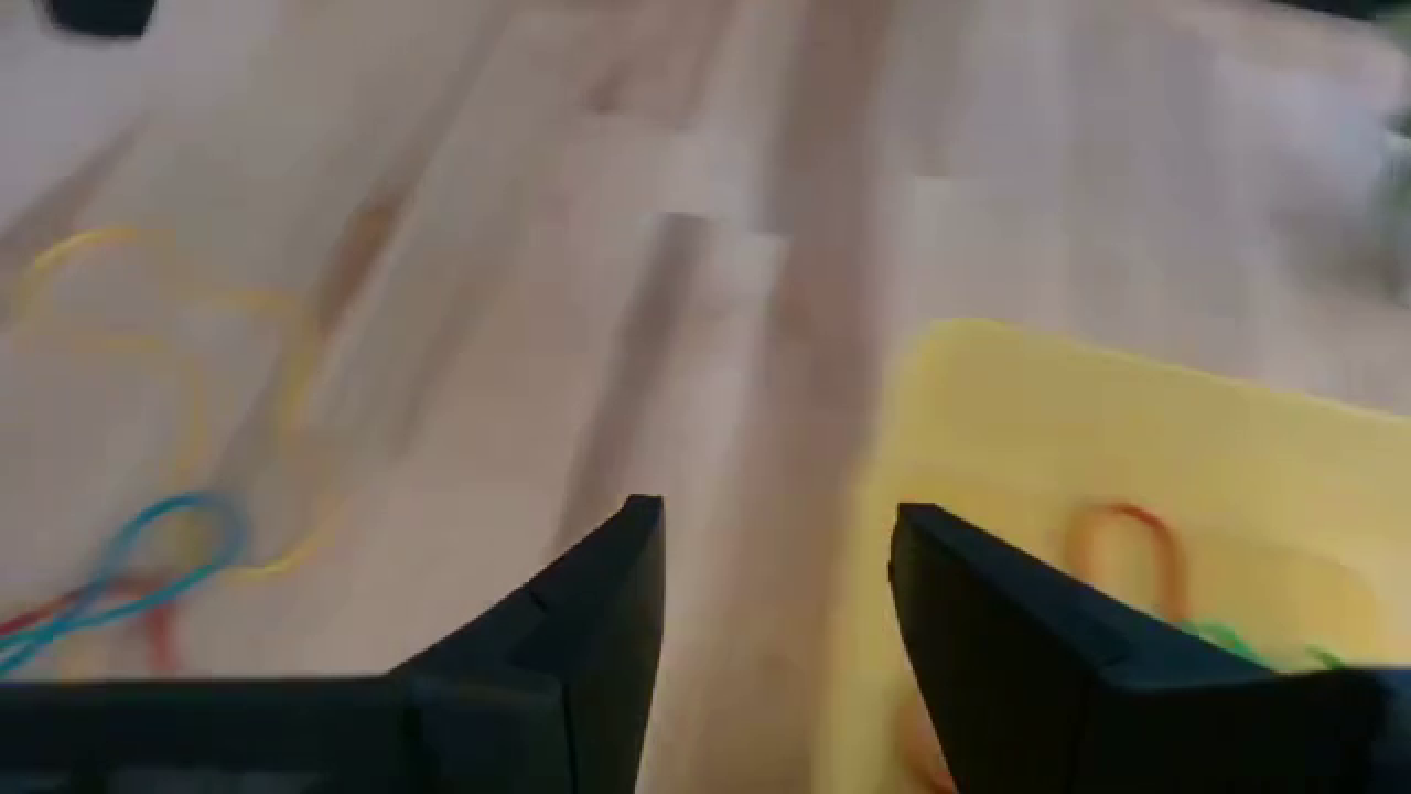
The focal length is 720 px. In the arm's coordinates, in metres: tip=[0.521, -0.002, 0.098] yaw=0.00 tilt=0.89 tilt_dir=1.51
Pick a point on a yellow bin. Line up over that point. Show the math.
Yellow bin: at (1041, 426)
Spot straight below the gripper: (727, 652)
Error right in the picture ≈ 0.083 m
Error up in the picture ≈ 0.054 m
Picture right, in the arm's axes = (cos(yaw), sin(yaw)) = (cos(0.00), sin(0.00)) = (1.000, 0.000)
Picture up, in the arm's axes = (-sin(yaw), cos(yaw)) = (0.000, 1.000)
Move = error right × picture right + error up × picture up = 0.083 × (1.000, 0.000) + 0.054 × (0.000, 1.000) = (0.083, 0.054) m
Goal = tip + move = (0.521, -0.002) + (0.083, 0.054) = (0.604, 0.052) m
Distance to move = √(0.083² + 0.054²) = 0.099 m
Lined up to begin with (within 0.02 m)? 0.099 ≥ 0.02, so no
